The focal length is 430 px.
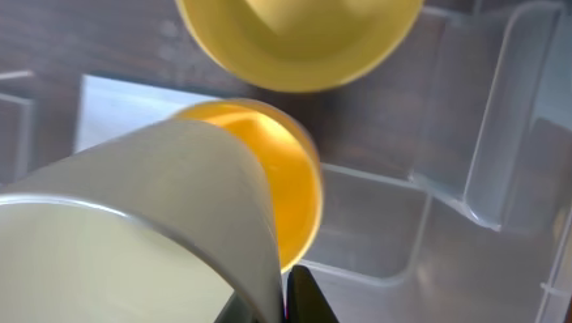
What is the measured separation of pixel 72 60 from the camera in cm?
28.3

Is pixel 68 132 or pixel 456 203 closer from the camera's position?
pixel 456 203

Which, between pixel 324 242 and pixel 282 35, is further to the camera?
pixel 324 242

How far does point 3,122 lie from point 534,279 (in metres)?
0.375

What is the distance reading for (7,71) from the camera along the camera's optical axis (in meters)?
0.291

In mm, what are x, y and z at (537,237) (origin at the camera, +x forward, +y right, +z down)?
(265, 154, 46)

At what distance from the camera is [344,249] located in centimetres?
28.1

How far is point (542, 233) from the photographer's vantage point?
264mm

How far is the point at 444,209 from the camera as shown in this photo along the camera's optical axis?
0.883 feet

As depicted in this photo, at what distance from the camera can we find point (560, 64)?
246 mm

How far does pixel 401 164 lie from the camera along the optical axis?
0.877ft

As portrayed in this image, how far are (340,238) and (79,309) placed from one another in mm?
187

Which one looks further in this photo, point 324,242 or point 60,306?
point 324,242

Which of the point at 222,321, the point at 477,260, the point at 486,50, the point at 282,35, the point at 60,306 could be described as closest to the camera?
the point at 222,321

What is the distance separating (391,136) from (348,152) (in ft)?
0.093

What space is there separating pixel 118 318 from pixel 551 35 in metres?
0.263

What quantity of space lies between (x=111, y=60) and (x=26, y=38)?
66 mm

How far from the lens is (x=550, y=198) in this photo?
260mm

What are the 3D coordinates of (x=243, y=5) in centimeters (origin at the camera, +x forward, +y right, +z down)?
(22.1, -2.3, -8.3)

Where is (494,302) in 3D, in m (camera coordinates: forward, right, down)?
(0.275, 0.132, 0.089)

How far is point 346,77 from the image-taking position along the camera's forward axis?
200mm

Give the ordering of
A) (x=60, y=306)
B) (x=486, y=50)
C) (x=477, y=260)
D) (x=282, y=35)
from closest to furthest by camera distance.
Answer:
(x=60, y=306)
(x=282, y=35)
(x=486, y=50)
(x=477, y=260)

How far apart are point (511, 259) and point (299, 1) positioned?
203mm
